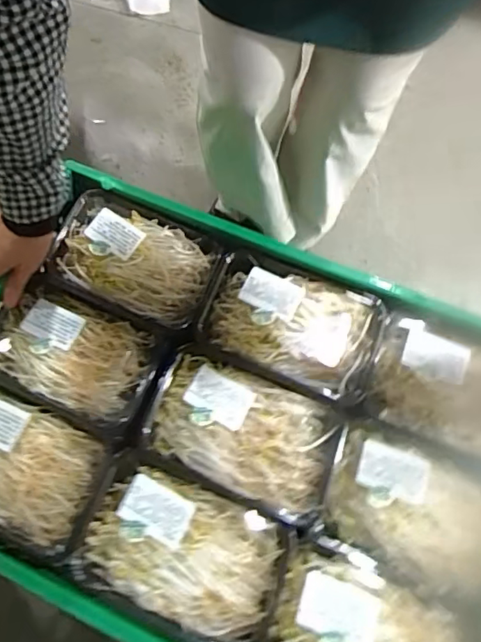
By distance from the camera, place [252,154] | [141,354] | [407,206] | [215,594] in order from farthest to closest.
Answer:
[407,206], [252,154], [141,354], [215,594]

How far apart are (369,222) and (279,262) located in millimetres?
559

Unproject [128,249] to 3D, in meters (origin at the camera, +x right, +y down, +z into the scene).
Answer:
(-0.127, -0.082, 0.595)

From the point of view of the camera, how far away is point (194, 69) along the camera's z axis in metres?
1.219

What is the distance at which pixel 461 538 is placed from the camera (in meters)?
0.546

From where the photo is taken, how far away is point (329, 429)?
570 mm

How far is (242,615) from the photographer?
51.7 centimetres

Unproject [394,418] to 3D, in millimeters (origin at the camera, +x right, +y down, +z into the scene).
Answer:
(151, 92, 582)

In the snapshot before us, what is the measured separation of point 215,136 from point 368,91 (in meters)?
0.193

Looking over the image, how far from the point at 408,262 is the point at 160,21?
85.3 cm

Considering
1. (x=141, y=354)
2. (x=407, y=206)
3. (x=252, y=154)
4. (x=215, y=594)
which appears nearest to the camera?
(x=215, y=594)

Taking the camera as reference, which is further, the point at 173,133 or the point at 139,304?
the point at 173,133

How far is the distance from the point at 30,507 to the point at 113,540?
0.086 metres

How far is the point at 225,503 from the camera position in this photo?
21.32 inches

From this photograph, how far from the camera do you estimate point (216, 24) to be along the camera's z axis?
533mm

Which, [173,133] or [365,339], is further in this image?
[173,133]

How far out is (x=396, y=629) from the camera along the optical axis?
52.1cm

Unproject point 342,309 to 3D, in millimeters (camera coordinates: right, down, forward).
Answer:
(107, -16, 600)

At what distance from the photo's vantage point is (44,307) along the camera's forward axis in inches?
22.87

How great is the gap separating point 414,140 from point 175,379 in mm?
821

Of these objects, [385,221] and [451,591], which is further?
[385,221]

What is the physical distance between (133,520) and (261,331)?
220 mm

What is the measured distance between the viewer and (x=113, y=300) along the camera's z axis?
1.935ft
